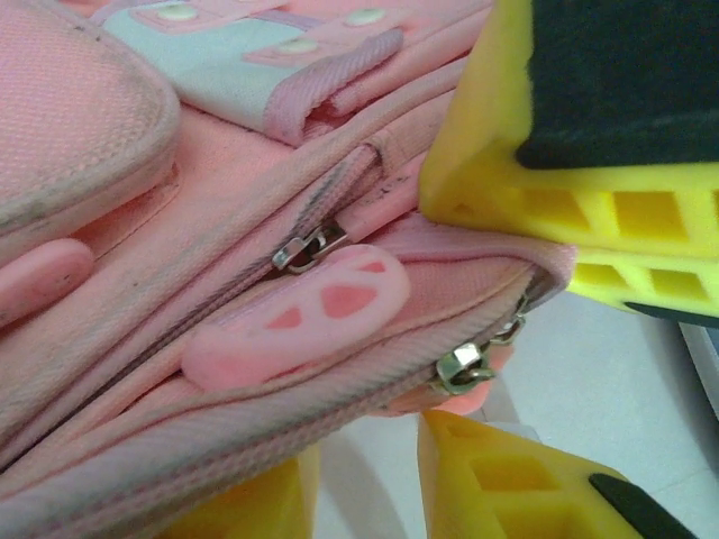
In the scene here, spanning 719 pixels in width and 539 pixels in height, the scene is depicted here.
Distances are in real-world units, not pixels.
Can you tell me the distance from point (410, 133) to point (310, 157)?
0.92 inches

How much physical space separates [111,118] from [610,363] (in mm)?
241

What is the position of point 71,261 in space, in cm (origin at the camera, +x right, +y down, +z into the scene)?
(-5.4, -0.1, 8.2)

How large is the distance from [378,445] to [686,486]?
0.146 meters

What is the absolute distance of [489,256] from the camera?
7.2cm

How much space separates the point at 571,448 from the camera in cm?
19.5

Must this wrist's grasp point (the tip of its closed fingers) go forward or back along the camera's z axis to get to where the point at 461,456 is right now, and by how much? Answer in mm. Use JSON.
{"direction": "back", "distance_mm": 23}

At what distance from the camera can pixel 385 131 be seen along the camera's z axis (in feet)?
0.306

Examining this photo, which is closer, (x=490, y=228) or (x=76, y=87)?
(x=490, y=228)

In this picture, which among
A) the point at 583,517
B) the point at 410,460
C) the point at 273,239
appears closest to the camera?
the point at 583,517

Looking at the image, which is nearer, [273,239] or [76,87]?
[273,239]

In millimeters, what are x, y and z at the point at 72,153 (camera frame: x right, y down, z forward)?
(-62, -25, 94)

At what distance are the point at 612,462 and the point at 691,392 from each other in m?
0.073

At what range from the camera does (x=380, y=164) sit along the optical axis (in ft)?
0.299

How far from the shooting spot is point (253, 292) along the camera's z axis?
0.252 ft

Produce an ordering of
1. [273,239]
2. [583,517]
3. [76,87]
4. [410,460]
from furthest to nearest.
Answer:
1. [410,460]
2. [76,87]
3. [273,239]
4. [583,517]

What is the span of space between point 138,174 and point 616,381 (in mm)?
232

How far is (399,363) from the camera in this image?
62 millimetres

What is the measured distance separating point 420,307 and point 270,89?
75mm

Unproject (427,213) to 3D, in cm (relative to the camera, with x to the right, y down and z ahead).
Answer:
(1.2, -1.0, 8.0)

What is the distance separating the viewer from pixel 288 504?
0.065m

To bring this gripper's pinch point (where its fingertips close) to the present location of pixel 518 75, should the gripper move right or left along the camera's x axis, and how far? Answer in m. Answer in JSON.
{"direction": "right", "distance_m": 0.020}

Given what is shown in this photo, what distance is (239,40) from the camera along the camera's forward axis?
141 mm

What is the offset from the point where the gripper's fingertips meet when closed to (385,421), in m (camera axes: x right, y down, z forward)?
(0.009, 0.028, 0.088)

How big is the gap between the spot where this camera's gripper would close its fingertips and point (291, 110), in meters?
0.077

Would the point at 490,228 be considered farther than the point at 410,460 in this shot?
No

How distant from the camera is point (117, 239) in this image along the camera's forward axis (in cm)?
9.4
